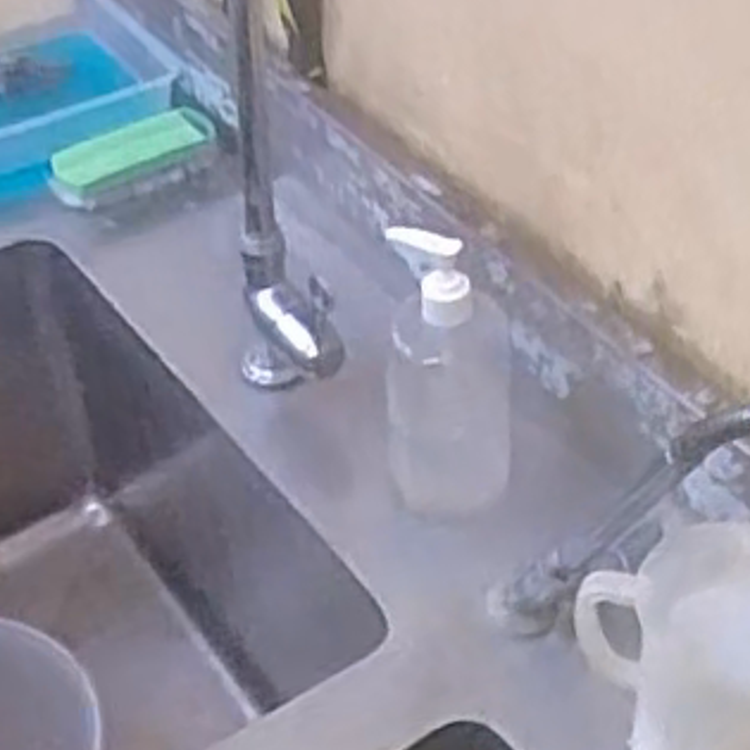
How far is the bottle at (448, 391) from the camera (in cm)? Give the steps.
Edges: (450, 236), (448, 520)
True span ~ 15.9 cm
Span in the image = sqrt((450 - 448)**2 + (520 - 236)**2) = 284 px
Focal length ~ 1360 px
Depth = focal length * true span / span in the image = 1360 * 15.9 / 284 = 76.1 cm
